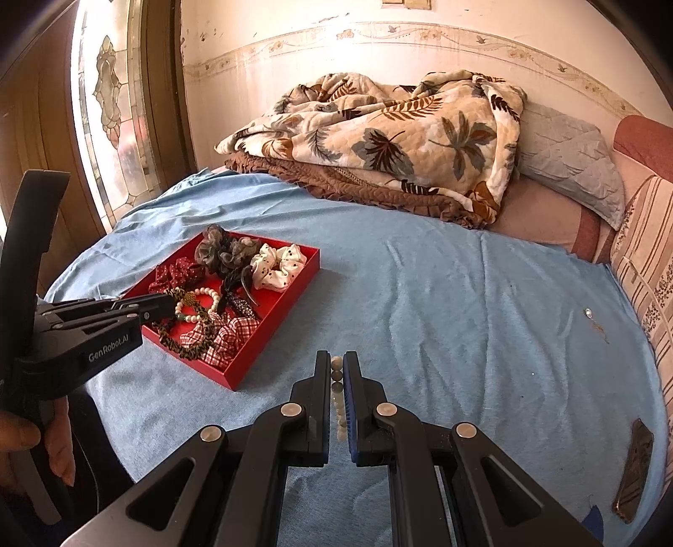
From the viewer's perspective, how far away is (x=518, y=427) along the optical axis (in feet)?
0.639

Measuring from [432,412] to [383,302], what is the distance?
16.6 centimetres

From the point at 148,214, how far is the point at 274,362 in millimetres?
653

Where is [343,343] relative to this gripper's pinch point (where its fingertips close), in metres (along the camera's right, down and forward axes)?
(0.012, 0.026, 0.169)

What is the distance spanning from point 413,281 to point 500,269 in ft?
0.617

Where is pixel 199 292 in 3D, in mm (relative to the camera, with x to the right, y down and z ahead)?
(-198, 3, 348)

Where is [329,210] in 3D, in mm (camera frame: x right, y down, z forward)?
(-8, -179, 563)

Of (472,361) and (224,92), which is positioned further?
(224,92)

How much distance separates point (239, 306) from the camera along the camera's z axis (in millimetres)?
298

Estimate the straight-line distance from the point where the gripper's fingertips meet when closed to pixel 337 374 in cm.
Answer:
1.3

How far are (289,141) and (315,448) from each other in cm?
68.9

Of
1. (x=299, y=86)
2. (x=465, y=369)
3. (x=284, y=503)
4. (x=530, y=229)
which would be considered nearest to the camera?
(x=284, y=503)

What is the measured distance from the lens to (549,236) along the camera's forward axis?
1.541 ft

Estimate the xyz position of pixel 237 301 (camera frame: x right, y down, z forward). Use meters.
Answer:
(-0.114, 0.013, 0.297)

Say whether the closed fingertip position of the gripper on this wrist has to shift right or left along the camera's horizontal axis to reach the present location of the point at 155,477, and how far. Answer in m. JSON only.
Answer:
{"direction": "left", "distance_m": 0.048}

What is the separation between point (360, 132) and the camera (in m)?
0.509

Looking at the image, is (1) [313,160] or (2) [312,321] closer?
(2) [312,321]

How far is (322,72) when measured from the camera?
0.700 m

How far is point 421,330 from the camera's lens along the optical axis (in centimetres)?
31.0

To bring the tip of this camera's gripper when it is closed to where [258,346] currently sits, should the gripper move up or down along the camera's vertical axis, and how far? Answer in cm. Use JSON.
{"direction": "down", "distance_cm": 2.6}

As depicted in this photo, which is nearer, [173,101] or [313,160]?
[313,160]

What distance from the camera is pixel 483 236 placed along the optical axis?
49.6 cm

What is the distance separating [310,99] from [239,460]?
3.246 ft

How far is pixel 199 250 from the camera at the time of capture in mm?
375

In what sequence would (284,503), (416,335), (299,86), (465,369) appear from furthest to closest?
(299,86), (416,335), (465,369), (284,503)

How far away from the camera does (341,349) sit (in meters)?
0.290

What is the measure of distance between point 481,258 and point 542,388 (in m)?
0.276
